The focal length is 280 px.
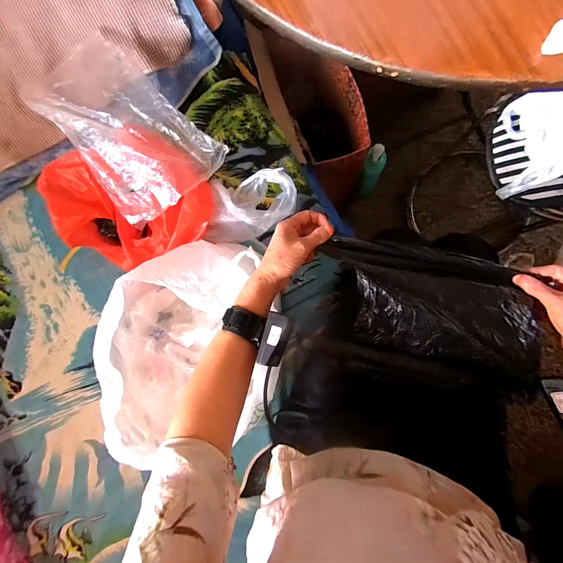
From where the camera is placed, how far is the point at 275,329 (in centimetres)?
35.9

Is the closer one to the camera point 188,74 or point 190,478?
point 190,478

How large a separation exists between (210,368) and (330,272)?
0.315 metres

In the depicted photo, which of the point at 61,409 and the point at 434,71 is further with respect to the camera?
the point at 61,409

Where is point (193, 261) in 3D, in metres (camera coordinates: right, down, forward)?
(-0.138, -0.031, 0.436)

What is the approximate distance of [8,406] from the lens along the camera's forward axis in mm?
627

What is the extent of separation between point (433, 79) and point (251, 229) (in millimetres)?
327

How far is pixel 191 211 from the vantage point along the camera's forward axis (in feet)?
1.646

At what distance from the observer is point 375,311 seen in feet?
1.347

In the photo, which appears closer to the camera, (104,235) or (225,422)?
(225,422)

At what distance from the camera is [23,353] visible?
0.625 meters

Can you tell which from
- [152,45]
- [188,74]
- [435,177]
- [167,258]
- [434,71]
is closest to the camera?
[434,71]

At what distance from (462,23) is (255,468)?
707 mm

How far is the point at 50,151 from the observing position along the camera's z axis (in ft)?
1.916

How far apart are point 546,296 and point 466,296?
0.097 m

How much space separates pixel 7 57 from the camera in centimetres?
48.6

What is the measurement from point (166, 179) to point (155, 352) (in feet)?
1.000

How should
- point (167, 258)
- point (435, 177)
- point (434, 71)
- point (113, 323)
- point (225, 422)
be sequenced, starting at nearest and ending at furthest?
point (434, 71), point (225, 422), point (113, 323), point (167, 258), point (435, 177)

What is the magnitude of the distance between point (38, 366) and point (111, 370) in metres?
0.348

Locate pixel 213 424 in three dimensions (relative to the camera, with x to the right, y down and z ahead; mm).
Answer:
(-80, 168, 327)

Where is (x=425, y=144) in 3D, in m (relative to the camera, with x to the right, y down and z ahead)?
(0.482, -0.457, 0.931)

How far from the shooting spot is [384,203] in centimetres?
102.6

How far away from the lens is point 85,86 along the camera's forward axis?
1.534 feet
